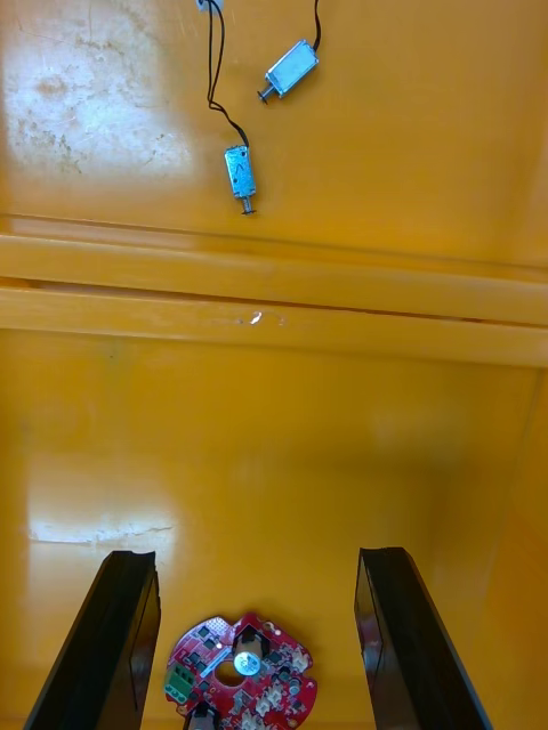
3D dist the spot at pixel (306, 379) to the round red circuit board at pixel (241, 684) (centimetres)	19
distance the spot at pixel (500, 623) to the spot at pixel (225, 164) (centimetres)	30
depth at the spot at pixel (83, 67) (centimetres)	19
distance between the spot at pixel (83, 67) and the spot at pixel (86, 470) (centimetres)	19
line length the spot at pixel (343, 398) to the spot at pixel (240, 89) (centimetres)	15
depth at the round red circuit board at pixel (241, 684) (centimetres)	27
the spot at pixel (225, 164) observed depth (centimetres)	20
